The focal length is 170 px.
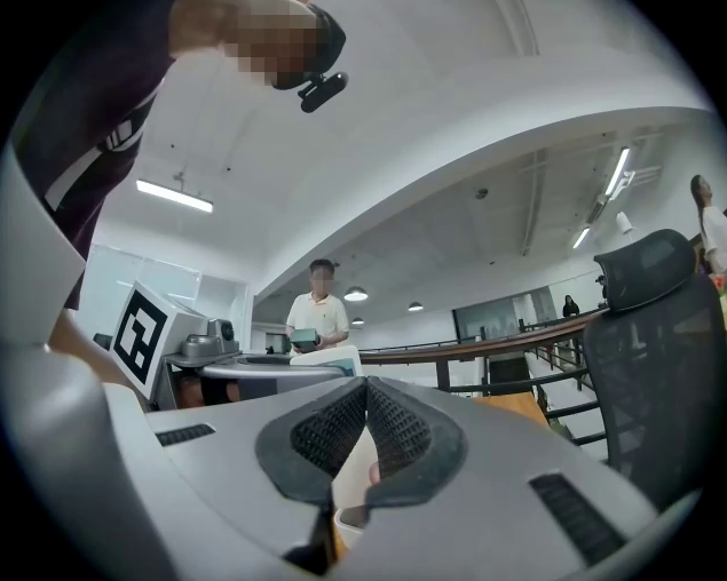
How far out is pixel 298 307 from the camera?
1474 mm

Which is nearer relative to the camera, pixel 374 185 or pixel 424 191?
pixel 424 191

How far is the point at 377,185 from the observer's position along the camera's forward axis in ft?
5.18

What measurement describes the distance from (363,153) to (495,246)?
408.2 cm

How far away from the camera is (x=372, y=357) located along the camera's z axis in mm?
1172

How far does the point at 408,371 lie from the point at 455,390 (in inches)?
200.20

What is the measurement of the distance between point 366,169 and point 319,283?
1.44 m

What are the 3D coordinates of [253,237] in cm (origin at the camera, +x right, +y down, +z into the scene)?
(-270.9, -131.0, 374.7)

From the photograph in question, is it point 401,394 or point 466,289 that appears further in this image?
point 466,289

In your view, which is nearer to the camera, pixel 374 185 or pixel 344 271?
pixel 374 185

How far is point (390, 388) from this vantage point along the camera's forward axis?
84 mm

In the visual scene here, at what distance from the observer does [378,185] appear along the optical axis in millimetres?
1564

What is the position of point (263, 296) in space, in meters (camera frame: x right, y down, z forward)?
(-2.232, 0.144, 3.567)

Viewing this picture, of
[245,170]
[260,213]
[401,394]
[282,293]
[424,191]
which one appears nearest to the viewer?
[401,394]

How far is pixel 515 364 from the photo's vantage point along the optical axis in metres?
4.04

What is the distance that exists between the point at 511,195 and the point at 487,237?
4.267ft

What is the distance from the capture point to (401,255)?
434.6cm

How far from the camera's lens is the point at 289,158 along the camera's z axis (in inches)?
96.34

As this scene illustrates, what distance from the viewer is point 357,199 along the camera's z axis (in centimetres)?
172.9

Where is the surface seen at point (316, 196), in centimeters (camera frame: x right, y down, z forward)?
(-73.6, -148.0, 245.9)

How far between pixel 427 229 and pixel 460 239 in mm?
991

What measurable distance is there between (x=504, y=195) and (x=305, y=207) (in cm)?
360.5

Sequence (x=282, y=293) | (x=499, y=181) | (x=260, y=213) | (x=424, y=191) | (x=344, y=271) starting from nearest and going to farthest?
(x=424, y=191)
(x=499, y=181)
(x=260, y=213)
(x=344, y=271)
(x=282, y=293)
